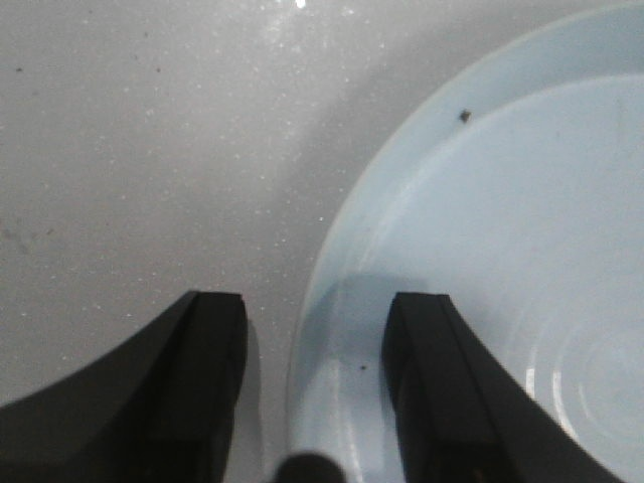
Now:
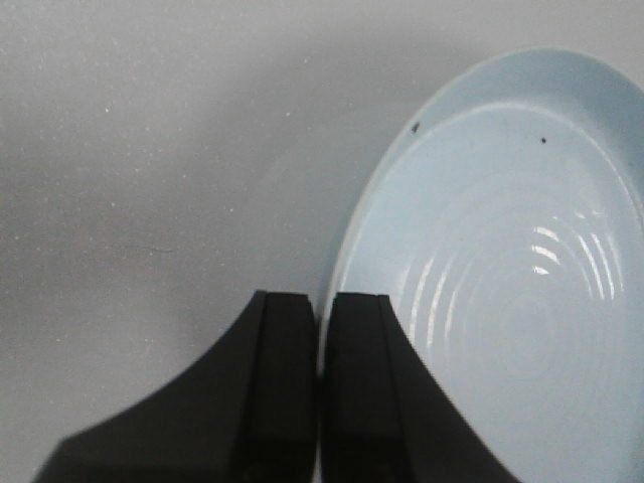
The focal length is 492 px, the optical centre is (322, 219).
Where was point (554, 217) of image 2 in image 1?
out of view
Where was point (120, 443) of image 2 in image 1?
on the gripper
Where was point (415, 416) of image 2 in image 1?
on the gripper
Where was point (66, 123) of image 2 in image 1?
out of view
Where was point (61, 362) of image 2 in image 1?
out of view
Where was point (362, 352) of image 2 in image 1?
on the gripper
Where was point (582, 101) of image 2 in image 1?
out of view
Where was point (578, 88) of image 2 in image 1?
out of view
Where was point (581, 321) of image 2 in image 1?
out of view
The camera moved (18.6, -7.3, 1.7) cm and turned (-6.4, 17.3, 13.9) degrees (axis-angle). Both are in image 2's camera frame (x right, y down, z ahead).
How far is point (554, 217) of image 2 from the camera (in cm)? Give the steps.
Match in image 1: out of view, so can't triangulate
Depth ≈ 17.3 cm
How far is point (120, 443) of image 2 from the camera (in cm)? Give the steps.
Match in image 1: it moves with the camera, so can't triangulate
Depth ≈ 6.3 cm
